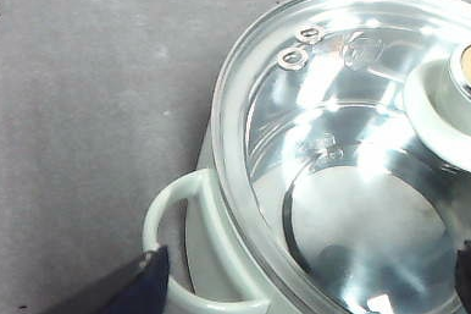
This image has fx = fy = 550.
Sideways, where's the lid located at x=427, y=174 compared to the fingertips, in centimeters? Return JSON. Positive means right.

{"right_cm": 8.1}

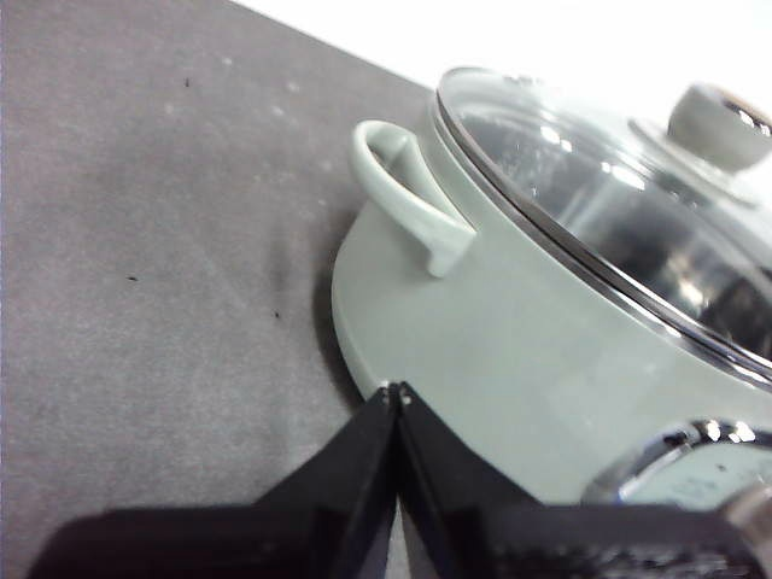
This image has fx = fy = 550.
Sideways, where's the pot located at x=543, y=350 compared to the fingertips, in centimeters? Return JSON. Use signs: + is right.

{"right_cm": 5.2}

